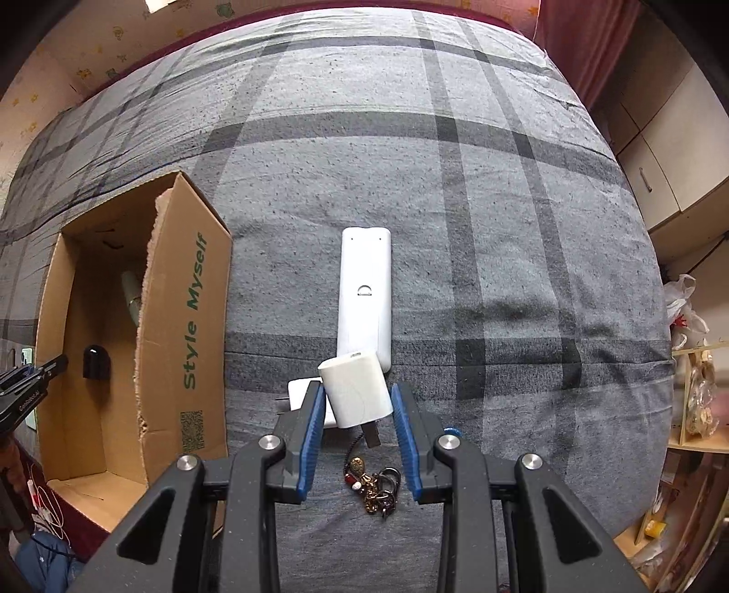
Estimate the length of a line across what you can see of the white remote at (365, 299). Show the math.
True size: about 4.4 cm
Endpoints: (339, 299), (391, 299)
Apparent size = 391 - 339 = 52 px
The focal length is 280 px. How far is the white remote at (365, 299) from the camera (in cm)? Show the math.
Depth = focal length * true size / apparent size = 280 * 4.4 / 52 = 23.7 cm
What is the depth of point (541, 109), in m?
0.30
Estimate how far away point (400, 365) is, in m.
0.24
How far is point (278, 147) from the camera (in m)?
0.29
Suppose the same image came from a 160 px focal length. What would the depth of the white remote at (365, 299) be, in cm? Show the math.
Depth = focal length * true size / apparent size = 160 * 4.4 / 52 = 13.5 cm
